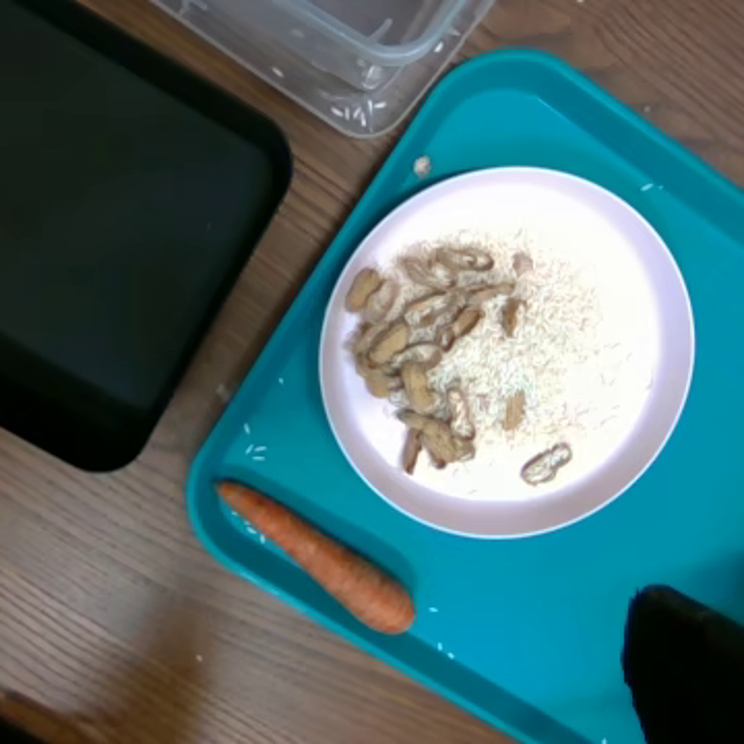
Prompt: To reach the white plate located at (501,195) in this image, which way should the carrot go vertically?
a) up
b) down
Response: a

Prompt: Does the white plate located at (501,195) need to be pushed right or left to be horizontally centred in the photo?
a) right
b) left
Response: b

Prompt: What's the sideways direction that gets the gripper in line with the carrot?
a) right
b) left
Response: a

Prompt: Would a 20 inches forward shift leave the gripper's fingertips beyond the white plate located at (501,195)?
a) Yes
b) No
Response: a

